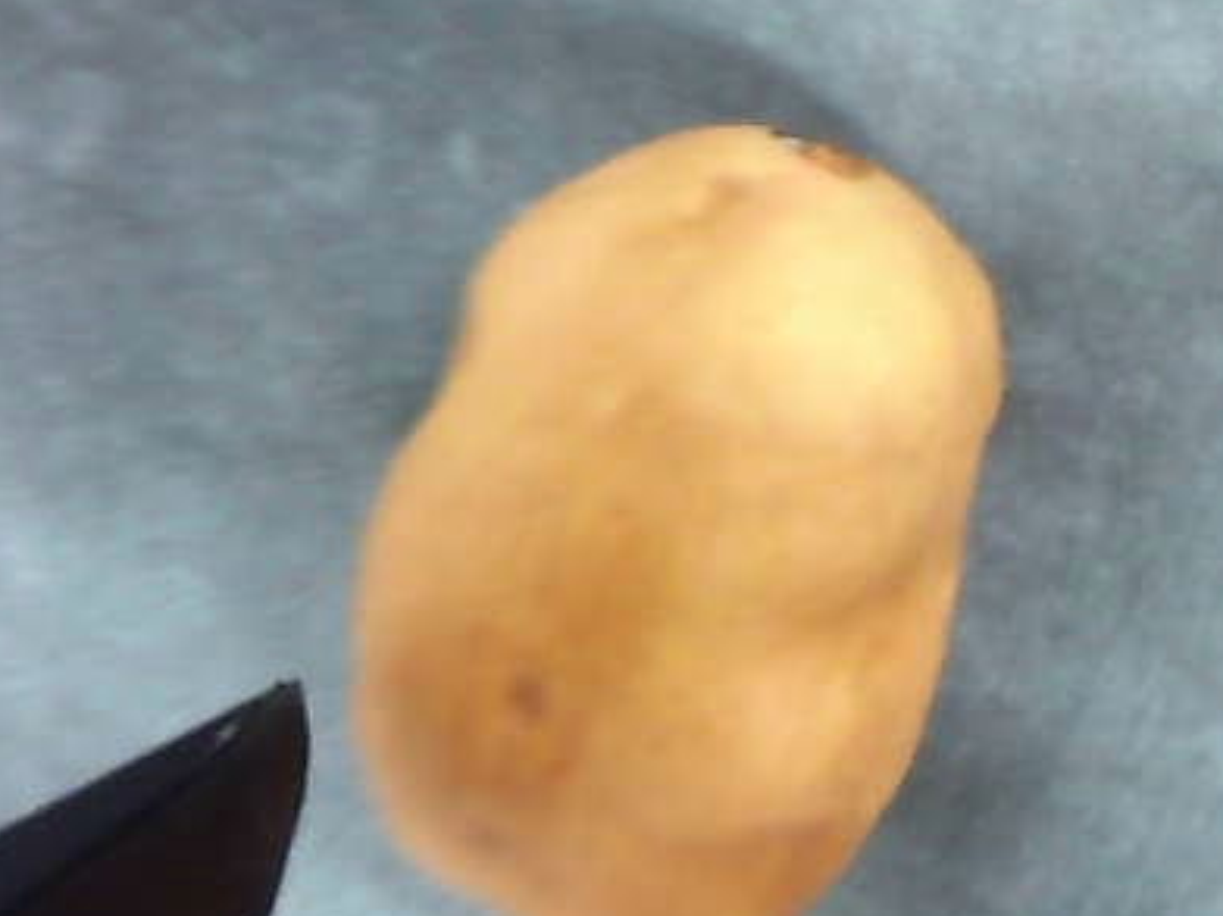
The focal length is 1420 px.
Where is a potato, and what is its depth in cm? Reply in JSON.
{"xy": [686, 551], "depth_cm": 13.2}
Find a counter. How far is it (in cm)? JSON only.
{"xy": [51, 60], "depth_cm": 20.1}
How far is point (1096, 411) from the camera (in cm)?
17.3
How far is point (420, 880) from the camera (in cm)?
21.8
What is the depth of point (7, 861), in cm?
9.5
